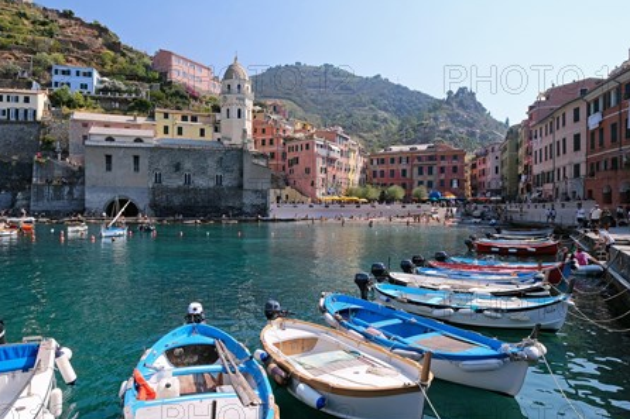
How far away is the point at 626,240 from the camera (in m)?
22.7

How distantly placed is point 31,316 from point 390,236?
36.3 m

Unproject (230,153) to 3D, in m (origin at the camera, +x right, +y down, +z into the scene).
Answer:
(-12.17, -8.06, 66.40)

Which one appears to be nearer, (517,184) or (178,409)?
(178,409)

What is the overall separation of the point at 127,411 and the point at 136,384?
689mm

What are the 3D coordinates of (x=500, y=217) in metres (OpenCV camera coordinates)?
(24.23, 1.20, 61.14)

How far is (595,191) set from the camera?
39773 mm

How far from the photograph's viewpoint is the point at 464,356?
8.48 metres

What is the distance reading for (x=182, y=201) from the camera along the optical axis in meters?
65.4

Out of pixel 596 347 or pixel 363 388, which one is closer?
pixel 363 388

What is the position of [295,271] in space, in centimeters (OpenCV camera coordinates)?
(-102, 329, 2404)

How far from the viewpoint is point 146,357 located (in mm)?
7684

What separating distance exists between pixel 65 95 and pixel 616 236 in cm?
7882

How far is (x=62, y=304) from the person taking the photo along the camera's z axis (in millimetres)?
15989

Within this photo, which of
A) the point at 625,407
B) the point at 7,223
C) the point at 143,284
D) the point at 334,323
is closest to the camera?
the point at 625,407

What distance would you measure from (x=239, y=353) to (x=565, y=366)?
25.0 ft

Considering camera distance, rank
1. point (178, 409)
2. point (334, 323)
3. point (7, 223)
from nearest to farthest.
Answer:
point (178, 409) → point (334, 323) → point (7, 223)

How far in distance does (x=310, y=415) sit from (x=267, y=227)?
47.7m

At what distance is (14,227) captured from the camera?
43.0 metres

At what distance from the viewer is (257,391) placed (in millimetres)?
6725

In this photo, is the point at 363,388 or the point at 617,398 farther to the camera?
the point at 617,398

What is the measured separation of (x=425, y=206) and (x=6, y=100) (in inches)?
2508

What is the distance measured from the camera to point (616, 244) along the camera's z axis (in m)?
21.3
